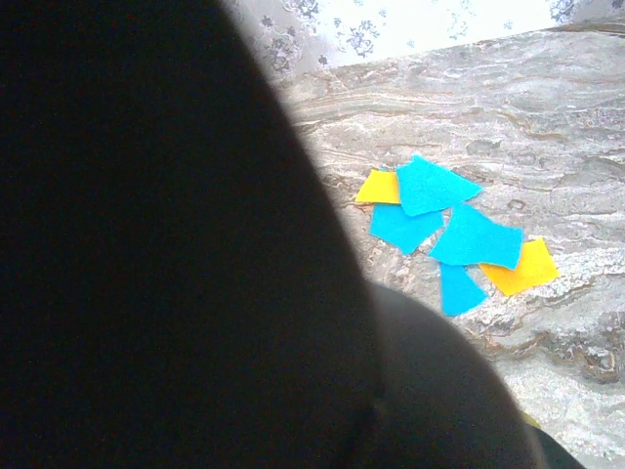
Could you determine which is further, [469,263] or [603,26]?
[603,26]

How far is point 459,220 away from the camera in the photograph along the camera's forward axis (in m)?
0.34

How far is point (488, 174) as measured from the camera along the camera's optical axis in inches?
14.15

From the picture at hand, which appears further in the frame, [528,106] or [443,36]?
[443,36]

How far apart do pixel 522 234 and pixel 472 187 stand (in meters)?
0.06

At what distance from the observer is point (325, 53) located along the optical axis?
1.666 feet

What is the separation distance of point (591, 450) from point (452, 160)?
0.26 meters

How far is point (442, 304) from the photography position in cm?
29.9

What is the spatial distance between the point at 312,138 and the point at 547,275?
0.28 meters

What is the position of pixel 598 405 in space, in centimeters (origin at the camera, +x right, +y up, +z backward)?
(18.0, -10.7, -23.9)

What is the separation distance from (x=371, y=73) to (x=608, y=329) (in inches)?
15.09

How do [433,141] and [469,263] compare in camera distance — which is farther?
[433,141]

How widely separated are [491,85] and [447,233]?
8.34 inches

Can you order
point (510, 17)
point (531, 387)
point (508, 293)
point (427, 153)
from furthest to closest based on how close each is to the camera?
1. point (510, 17)
2. point (427, 153)
3. point (508, 293)
4. point (531, 387)

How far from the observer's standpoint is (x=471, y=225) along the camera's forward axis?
13.00 inches

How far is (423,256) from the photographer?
32.7 centimetres

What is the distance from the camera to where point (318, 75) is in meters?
0.52

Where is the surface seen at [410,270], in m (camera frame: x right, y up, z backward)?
(0.082, -0.030, -0.323)

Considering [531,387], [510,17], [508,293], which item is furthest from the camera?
[510,17]

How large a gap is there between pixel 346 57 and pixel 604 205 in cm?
35.3

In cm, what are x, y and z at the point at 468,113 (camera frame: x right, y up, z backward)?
(16.8, 13.1, -41.1)

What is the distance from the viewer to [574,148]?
13.88 inches

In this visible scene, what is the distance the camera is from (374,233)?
0.35 meters
